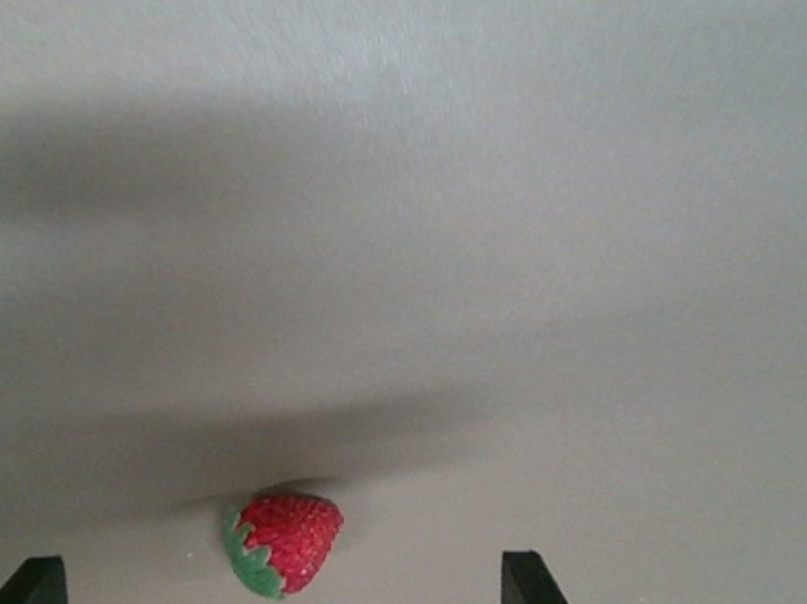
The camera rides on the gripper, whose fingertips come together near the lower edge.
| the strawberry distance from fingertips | 0.071 meters |
